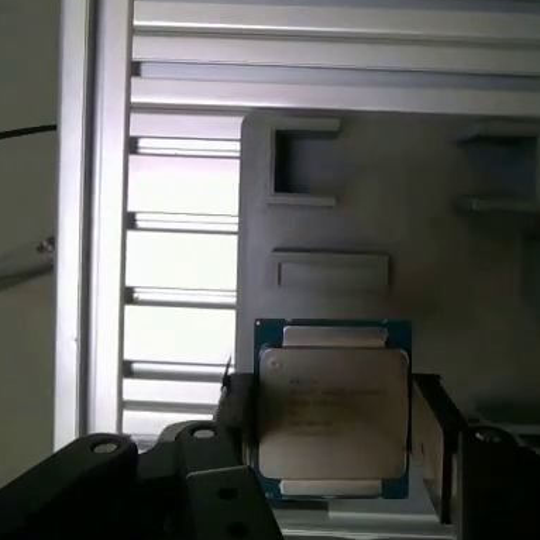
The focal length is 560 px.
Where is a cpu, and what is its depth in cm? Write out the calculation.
Pixel: (334, 409)
Edge pixels: (327, 497), (332, 322)
Apparent size = √((332 − 327)² + (497 − 322)²) = 175 px
True size ≈ 4.9 cm
Distance = focal length × true size / apparent size = 560 × 4.9 / 175 = 15.7 cm
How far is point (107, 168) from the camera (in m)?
0.292
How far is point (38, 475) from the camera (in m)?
0.094
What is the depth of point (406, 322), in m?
0.172
